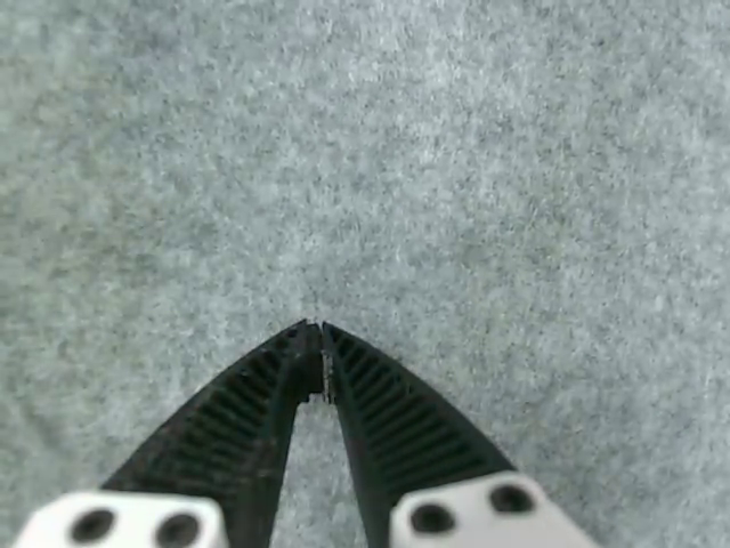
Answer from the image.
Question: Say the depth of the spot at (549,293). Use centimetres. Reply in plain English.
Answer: The spot at (549,293) sits about 14.6 cm away.

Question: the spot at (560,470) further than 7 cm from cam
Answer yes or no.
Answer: Yes.

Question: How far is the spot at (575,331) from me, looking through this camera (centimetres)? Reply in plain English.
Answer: Close to 14.8 cm.

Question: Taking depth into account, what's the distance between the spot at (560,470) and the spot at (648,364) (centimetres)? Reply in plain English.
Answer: My estimate is 4.1 cm.

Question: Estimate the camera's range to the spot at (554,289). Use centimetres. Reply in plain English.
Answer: I'd estimate 14.6 cm.

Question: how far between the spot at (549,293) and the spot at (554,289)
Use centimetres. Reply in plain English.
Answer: About 0.2 cm.

